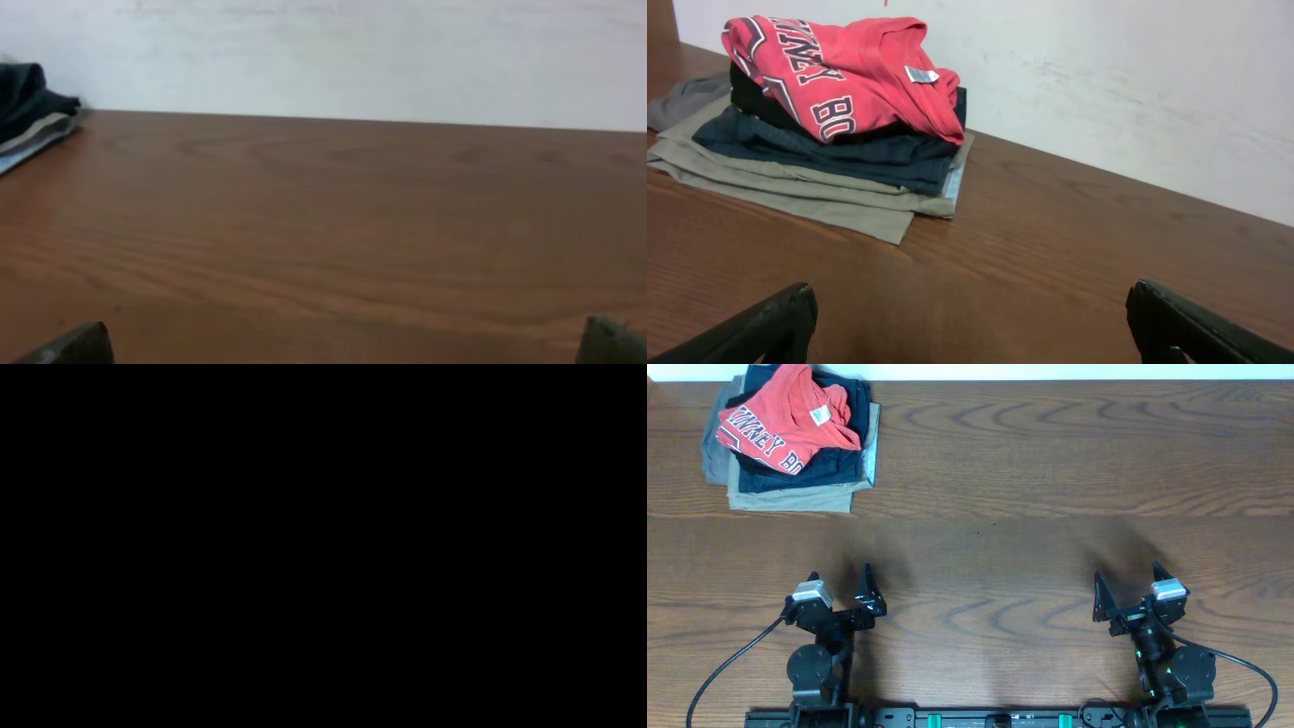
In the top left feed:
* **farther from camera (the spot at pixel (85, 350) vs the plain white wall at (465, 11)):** the plain white wall at (465, 11)
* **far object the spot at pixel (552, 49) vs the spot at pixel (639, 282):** the spot at pixel (552, 49)
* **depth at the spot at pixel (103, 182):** 52.3 cm
